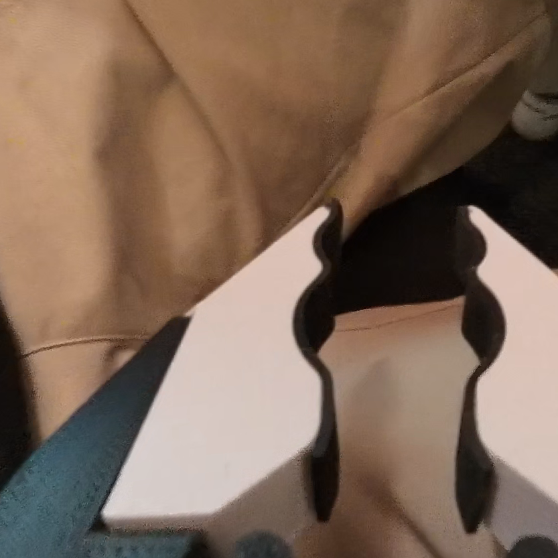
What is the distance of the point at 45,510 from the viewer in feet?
0.239

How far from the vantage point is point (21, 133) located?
0.619 feet

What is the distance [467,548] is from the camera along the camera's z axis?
12.0cm

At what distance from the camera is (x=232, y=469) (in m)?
0.072

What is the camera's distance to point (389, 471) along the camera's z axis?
0.464 feet

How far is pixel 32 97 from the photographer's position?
0.189m

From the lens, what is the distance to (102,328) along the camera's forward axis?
192 mm

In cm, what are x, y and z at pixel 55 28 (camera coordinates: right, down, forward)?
(-6.7, -8.0, 18.9)

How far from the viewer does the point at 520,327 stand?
0.278 feet

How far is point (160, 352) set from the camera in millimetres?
93
